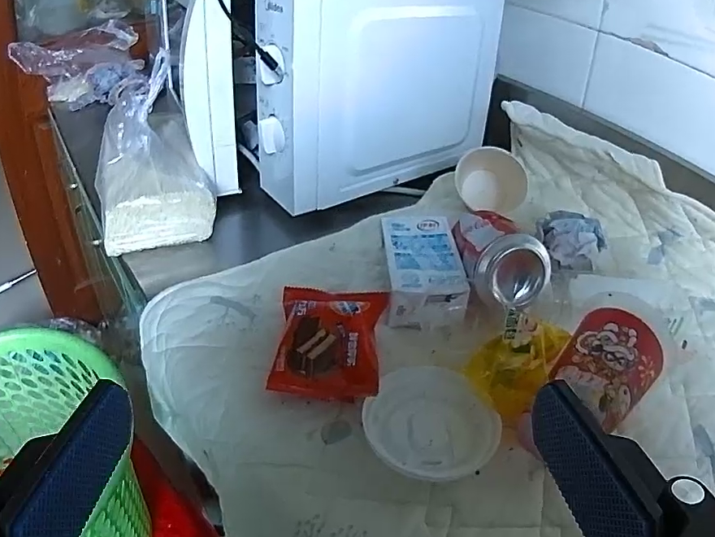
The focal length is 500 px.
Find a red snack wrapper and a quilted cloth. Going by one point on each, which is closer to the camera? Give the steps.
Red snack wrapper: pixel (322, 342), depth ≈ 35.9 cm
Quilted cloth: pixel (490, 531), depth ≈ 26.2 cm
Depths: 26.2 < 35.9
Closer: quilted cloth
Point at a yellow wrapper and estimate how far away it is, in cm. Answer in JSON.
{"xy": [505, 360], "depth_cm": 30.7}
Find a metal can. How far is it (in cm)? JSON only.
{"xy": [509, 263], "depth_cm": 36.5}
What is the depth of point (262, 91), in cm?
49.0
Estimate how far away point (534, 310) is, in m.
0.427
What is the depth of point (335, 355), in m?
0.350
